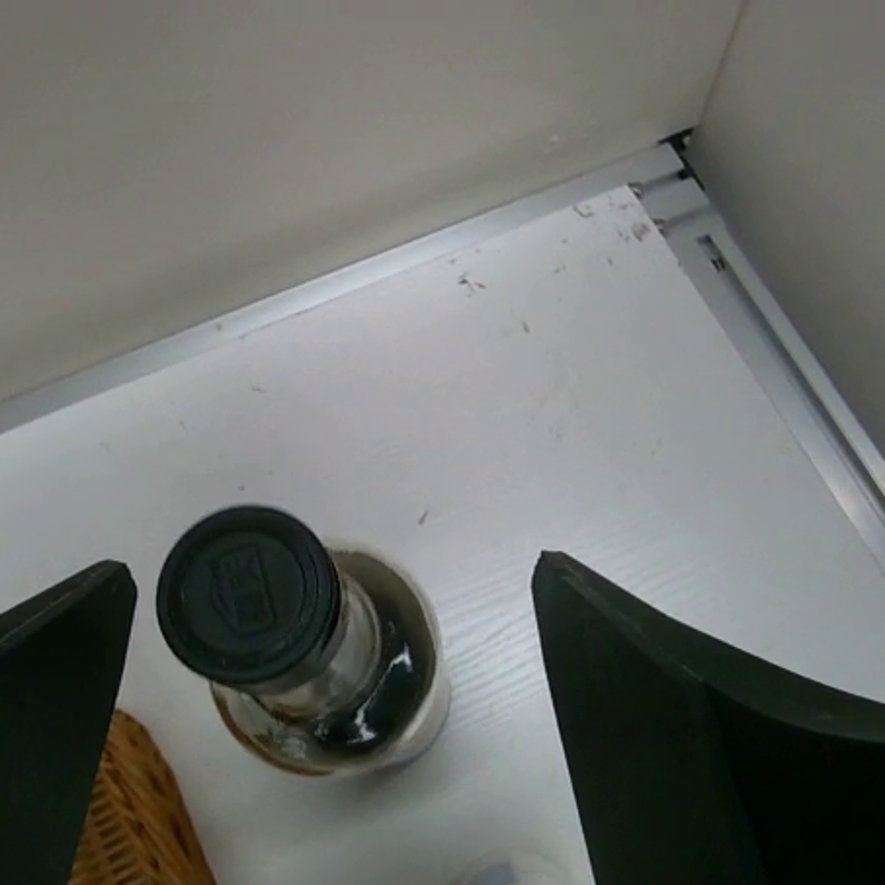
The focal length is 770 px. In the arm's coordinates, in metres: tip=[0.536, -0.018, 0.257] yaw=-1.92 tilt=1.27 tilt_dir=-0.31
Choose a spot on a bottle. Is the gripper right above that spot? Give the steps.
Bottle: at (311, 639)
Spot straight below the gripper: (331, 575)
Error right in the image ≈ 0.000 m
Error up in the image ≈ -0.016 m
Image right, in the arm's axes = (cos(yaw), sin(yaw)) = (cos(-1.92), sin(-1.92)) = (-0.342, -0.940)
Image up, in the arm's axes = (-sin(yaw), cos(yaw)) = (0.940, -0.342)
Move = error right * image right + error up * image up = 0.000 * (-0.342, -0.940) + (-0.016) * (0.940, -0.342) = (-0.015, 0.005) m
Goal = tip + move = (0.536, -0.018) + (-0.015, 0.005) = (0.521, -0.013) m
Length of the move = sqrt((-0.015)^2 + 0.005^2) = 0.016 m
Lined up (within 0.02 m)? 0.016 < 0.02, so yes
